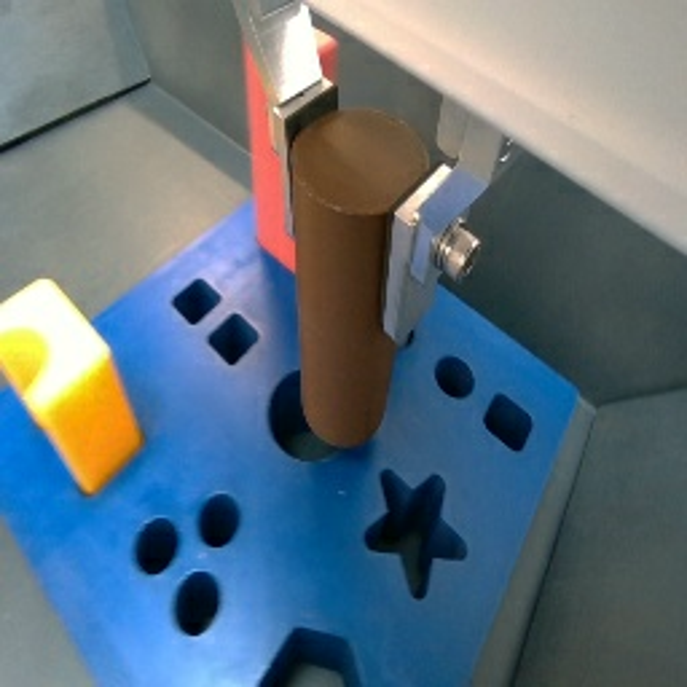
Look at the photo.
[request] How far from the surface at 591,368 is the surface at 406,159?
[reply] 23.1 cm
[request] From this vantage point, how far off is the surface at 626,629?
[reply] 18.5 cm
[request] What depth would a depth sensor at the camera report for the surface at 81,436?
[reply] 16.8 cm
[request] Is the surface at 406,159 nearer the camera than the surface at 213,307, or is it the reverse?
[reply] the surface at 406,159
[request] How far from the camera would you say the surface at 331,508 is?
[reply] 19.1 cm
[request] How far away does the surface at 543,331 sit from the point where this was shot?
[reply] 29.7 cm
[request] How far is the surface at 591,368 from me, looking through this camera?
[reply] 28.5 cm
